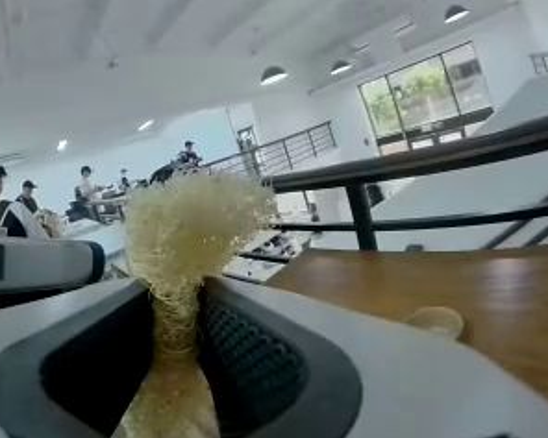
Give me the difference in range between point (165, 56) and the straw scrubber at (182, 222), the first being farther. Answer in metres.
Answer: Depth difference is 4.4 meters.
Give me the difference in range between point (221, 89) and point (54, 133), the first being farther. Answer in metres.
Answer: Depth difference is 1.9 meters.
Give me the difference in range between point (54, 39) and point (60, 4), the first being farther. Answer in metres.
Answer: Depth difference is 0.6 meters.
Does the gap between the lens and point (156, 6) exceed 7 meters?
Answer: no
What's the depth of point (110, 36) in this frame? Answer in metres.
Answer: It's 3.2 meters away.
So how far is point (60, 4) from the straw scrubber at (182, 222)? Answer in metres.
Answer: 4.0 meters
